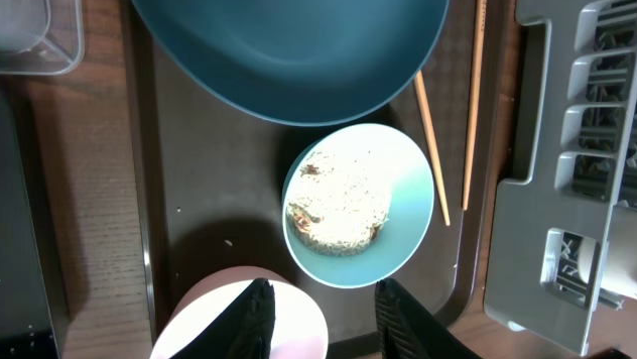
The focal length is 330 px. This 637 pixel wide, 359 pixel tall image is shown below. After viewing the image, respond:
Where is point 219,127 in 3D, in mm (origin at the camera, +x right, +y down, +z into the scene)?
(-70, -36, 231)

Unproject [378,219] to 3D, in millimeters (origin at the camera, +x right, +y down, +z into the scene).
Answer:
(51, 34, 276)

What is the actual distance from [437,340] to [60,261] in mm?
243

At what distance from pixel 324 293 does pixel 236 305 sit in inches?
8.88

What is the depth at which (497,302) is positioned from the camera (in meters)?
0.352

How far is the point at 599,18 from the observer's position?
0.257 metres

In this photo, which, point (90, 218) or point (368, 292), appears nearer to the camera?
point (90, 218)

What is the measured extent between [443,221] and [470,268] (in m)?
0.063

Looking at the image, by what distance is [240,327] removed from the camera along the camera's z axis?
0.228 ft

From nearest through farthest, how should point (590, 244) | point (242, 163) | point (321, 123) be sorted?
point (321, 123) → point (242, 163) → point (590, 244)

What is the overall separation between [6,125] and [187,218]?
0.373 feet

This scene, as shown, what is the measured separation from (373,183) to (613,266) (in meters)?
0.223

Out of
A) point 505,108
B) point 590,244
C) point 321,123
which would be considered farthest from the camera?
point 505,108

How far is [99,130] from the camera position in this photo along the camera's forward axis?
0.676 ft

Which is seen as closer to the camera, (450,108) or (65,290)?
(65,290)

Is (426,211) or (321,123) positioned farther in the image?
(426,211)

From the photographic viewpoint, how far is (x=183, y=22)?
198 millimetres

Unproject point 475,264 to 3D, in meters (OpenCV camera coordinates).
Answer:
(0.161, 0.088, 0.334)

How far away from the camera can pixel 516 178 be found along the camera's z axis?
0.327 m

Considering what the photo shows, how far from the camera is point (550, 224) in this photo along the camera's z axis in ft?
0.967

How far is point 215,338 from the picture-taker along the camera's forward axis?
63 mm

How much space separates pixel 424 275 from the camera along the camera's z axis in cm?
32.6

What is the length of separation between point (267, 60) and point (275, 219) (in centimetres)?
11.9
